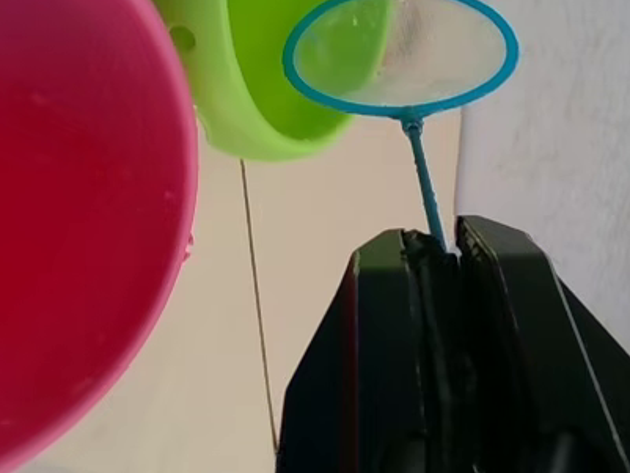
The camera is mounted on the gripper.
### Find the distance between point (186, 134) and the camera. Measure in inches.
6.0 in.

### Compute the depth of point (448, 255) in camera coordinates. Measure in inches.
3.2 in.

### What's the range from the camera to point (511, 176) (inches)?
26.6 in.

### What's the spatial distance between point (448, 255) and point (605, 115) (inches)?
23.6 in.

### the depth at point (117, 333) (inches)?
5.9 in.

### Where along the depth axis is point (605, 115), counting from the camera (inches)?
23.5 in.

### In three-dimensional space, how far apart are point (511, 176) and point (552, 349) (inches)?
25.7 in.

